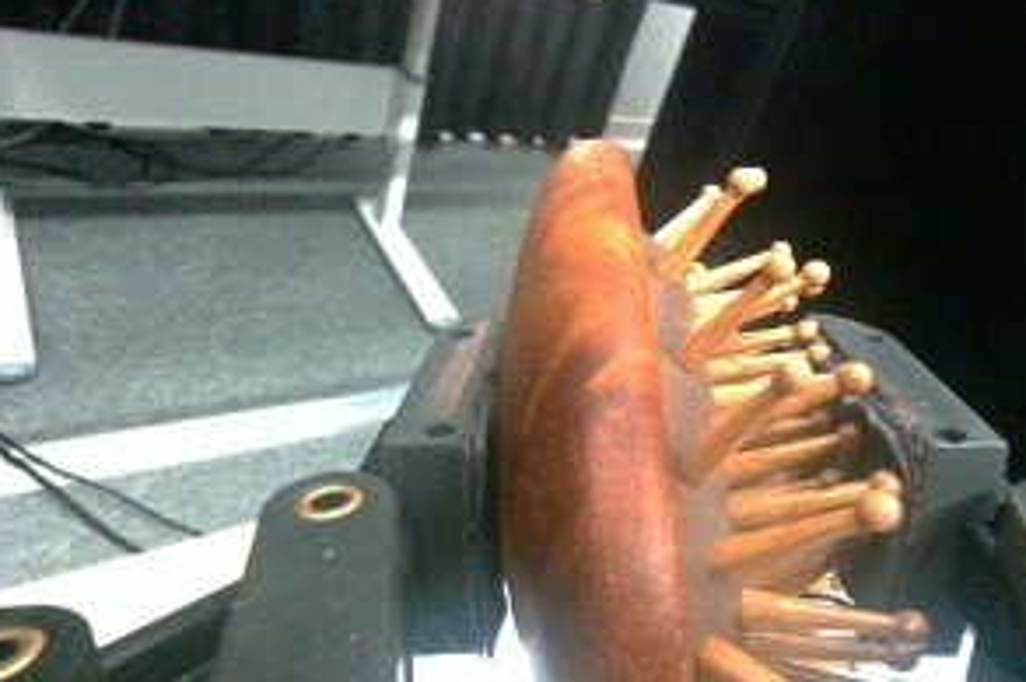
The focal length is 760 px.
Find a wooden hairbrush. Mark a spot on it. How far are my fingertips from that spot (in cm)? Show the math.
Where the fingertips would meet: at (657, 394), depth: about 11.2 cm
Wooden hairbrush: at (653, 610), depth: about 6.3 cm
Forward = object depth - fingertip depth = 6.3 - 11.2 = -4.9 cm
Right of the fingertips: about -0.5 cm
Down from the fingertips: about 1.5 cm
Straight-line distance = sqrt(forward^2 + right^2 + down^2) = sqrt((-4.9)^2 + (-0.5)^2 + 1.5^2) = 5.1 cm
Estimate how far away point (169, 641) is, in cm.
6.3
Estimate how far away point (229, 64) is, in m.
1.39
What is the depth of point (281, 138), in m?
1.96
